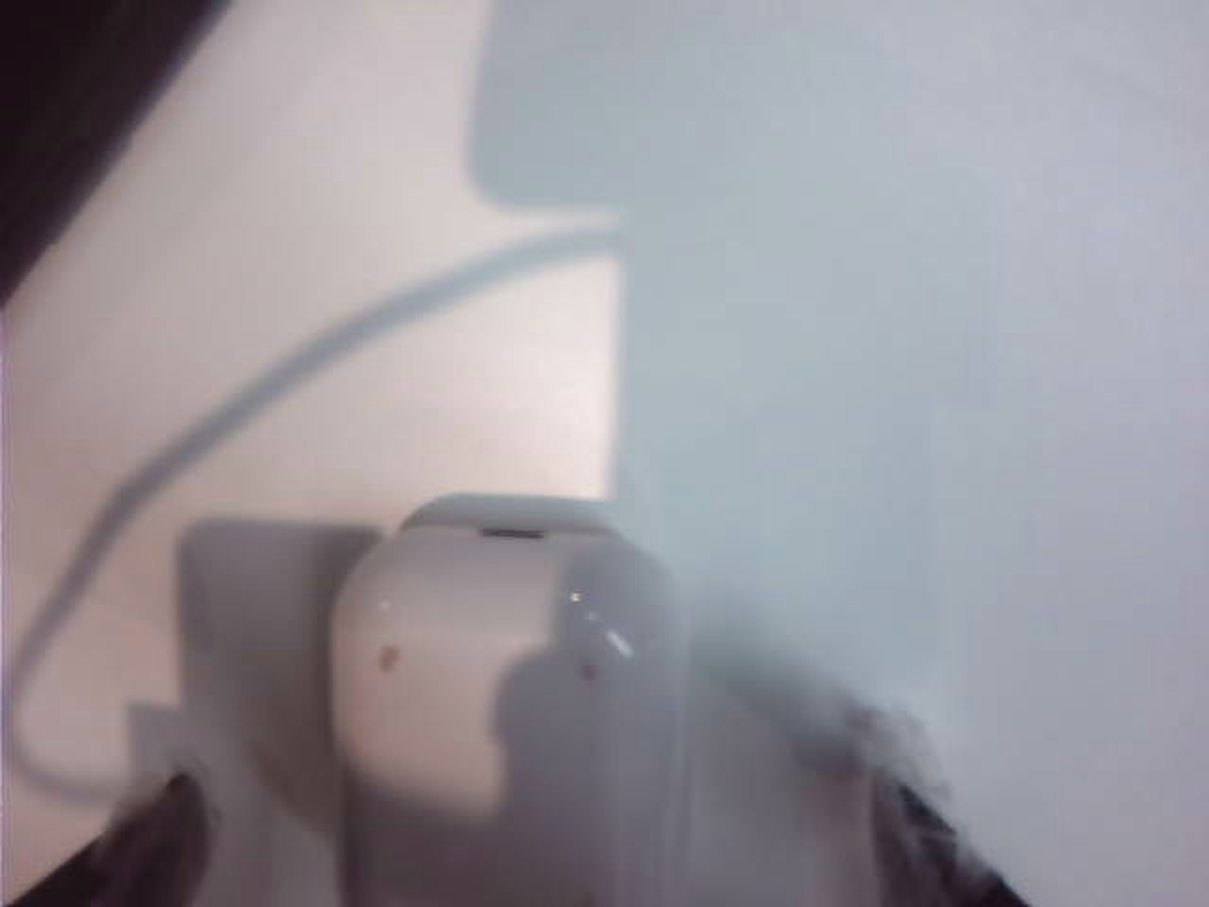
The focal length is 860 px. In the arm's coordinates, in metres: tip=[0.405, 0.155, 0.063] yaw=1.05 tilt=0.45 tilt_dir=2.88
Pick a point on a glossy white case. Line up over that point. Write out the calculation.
Glossy white case: at (507, 690)
Where the gripper would land: (538, 777)
Offset right in the picture ≈ -0.004 m
Offset up in the picture ≈ 0.011 m
Picture right, in the arm's axes = (cos(yaw), sin(yaw)) = (cos(1.05), sin(1.05)) = (0.498, 0.867)
Picture up, in the arm's axes = (-sin(yaw), cos(yaw)) = (-0.867, 0.498)
Move = offset right · picture right + offset up · picture up = -0.004 · (0.498, 0.867) + 0.011 · (-0.867, 0.498) = (-0.012, 0.002) m
Goal = tip + move = (0.405, 0.155) + (-0.012, 0.002) = (0.393, 0.157) m
Distance to move = √((-0.012)² + 0.002²) = 0.012 m
Lined up before the move (within 0.02 m)? 0.012 < 0.02, so yes
